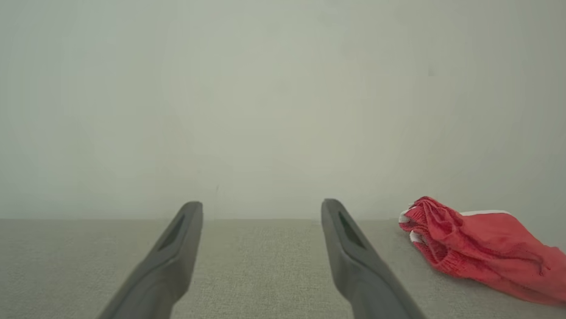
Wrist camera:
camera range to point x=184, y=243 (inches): 3
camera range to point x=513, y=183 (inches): 22
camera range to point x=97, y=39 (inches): 22
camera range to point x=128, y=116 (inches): 23
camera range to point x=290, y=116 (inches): 22
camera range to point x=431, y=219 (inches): 13
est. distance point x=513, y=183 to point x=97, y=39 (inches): 32
